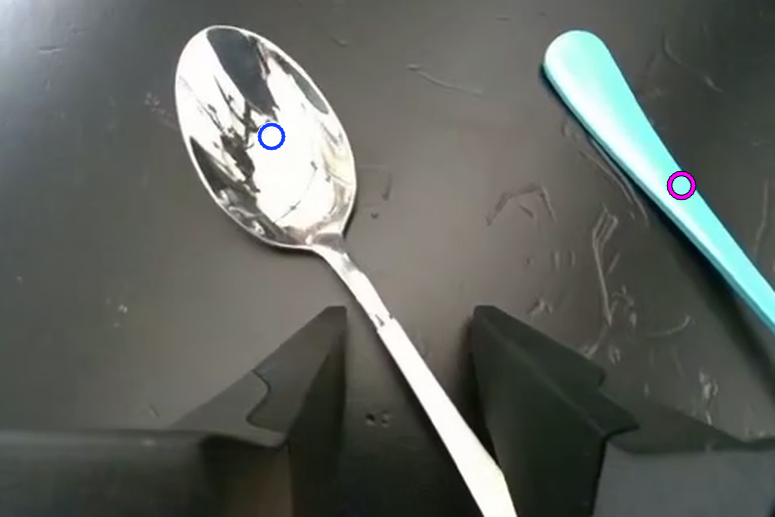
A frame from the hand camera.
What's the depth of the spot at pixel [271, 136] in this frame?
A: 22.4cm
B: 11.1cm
B
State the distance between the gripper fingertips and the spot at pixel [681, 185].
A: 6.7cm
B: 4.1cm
A
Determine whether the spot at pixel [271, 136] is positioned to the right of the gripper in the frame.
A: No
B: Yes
A
